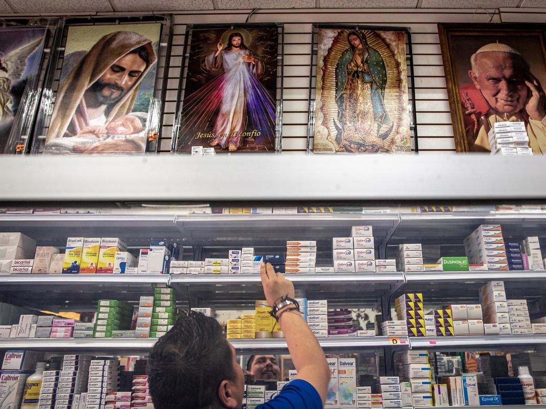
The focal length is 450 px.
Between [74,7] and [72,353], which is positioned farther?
[74,7]

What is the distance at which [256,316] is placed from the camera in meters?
0.88

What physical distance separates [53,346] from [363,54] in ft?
12.5

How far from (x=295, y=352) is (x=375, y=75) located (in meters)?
3.61

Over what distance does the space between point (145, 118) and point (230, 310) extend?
131 inches

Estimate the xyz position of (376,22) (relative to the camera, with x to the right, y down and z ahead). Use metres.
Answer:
(0.99, -1.75, 4.29)

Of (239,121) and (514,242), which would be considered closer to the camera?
(514,242)

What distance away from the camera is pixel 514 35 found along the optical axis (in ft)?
13.6

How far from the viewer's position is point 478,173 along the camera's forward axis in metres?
0.69

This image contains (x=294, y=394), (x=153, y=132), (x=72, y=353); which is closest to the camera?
(x=294, y=394)

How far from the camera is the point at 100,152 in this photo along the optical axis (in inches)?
150

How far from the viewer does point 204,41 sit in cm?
422

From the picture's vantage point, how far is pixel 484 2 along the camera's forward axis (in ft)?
13.9

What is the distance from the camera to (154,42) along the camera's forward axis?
13.7 ft

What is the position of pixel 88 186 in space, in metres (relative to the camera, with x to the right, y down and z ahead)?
(-0.28, -0.03, 0.69)

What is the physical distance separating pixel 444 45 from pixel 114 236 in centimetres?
410

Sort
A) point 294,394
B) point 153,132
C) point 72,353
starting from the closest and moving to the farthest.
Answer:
point 294,394
point 72,353
point 153,132

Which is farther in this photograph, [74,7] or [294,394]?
[74,7]

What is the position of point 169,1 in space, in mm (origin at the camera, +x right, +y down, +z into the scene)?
(-990, -1956, 4322)

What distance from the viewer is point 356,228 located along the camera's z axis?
2.92 feet

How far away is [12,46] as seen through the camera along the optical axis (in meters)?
4.22

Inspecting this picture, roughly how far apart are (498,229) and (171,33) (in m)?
4.06

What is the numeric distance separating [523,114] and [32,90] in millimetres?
4338
